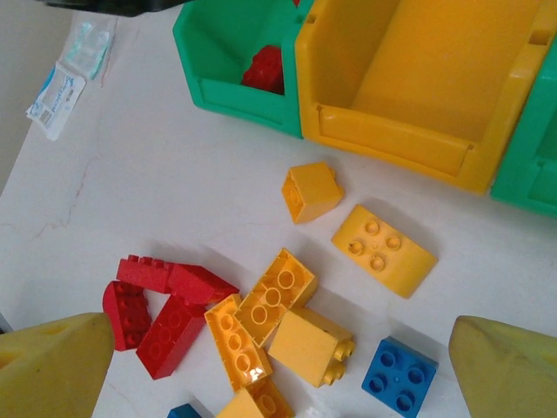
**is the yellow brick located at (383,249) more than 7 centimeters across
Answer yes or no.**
no

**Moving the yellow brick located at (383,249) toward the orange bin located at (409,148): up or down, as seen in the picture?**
up

